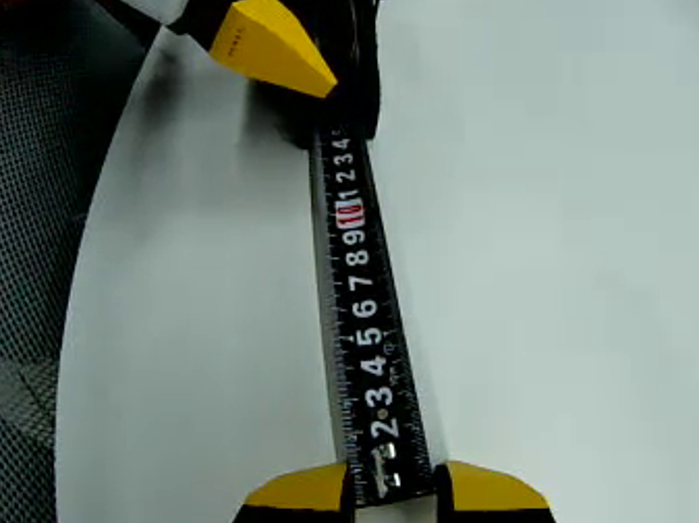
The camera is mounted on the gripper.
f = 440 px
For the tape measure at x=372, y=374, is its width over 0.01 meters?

yes

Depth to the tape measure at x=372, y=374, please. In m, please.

approx. 0.123 meters

